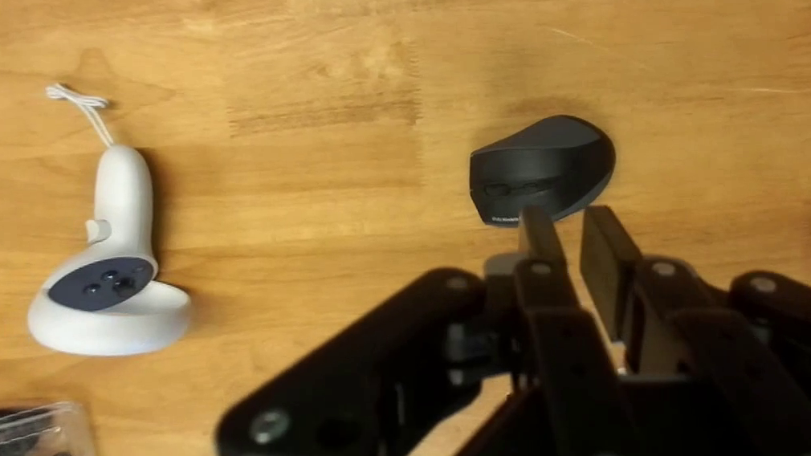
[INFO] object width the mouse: 6.7 cm
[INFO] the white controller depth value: 40.2 cm
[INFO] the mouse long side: 10.3 cm
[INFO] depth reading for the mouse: 39.2 cm
